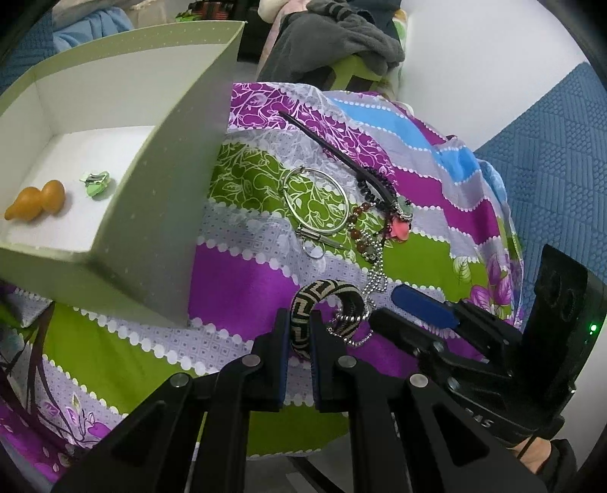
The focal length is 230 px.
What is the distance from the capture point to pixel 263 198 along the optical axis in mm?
163

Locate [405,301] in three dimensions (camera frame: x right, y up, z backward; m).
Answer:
(0.084, -0.037, -0.169)

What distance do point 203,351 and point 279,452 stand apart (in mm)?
83

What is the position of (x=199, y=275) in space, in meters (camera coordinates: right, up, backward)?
(-0.060, -0.013, -0.135)

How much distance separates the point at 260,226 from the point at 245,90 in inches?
6.36

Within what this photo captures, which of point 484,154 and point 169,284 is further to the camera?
point 484,154

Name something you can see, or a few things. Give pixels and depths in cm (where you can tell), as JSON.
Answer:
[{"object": "black strap", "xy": [330, 146], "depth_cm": 21.5}, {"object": "black-and-cream woven bangle", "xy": [323, 303]}, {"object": "blue quilted cushion", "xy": [549, 159]}, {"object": "pale green box", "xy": [125, 159], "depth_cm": 15.1}, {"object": "pink flower", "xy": [398, 231], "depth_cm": 20.9}, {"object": "silver ball chain", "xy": [374, 288]}]

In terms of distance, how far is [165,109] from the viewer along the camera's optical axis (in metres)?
0.15

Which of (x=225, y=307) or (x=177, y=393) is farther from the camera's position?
(x=225, y=307)

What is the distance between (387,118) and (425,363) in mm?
337

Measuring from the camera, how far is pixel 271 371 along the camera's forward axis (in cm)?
7.6

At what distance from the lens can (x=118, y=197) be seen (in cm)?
3.2

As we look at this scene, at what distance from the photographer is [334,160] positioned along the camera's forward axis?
0.761 feet

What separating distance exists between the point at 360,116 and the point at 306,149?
0.503 ft

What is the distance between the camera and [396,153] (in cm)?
28.5

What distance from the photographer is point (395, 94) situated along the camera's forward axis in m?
0.65

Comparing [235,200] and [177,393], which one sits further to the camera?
[235,200]

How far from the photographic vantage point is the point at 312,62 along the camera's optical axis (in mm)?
487
